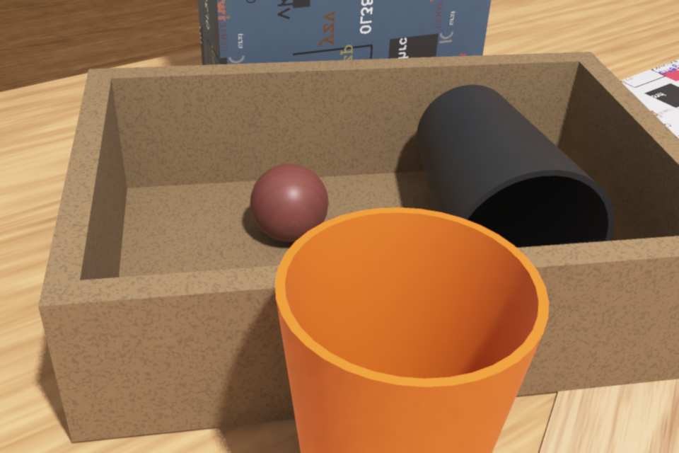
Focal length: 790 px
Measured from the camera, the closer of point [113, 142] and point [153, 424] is point [153, 424].
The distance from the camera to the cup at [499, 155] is 0.372 m.
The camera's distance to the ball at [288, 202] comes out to 0.411 m.
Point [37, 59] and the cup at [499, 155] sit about 2.716 m from each other.
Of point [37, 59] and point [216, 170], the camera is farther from point [37, 59].
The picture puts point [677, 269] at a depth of 0.326 m.
